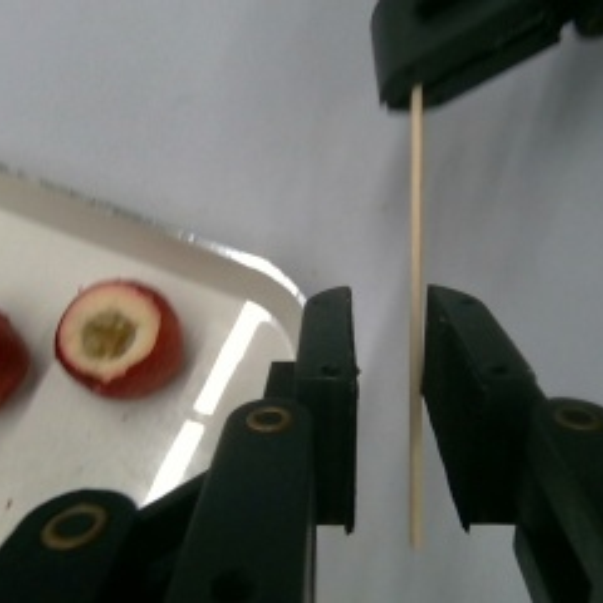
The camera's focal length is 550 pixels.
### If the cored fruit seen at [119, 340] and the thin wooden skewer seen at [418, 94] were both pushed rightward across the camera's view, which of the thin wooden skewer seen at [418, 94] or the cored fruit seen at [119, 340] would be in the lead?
the thin wooden skewer

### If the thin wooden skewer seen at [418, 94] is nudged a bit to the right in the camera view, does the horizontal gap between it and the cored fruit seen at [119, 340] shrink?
no

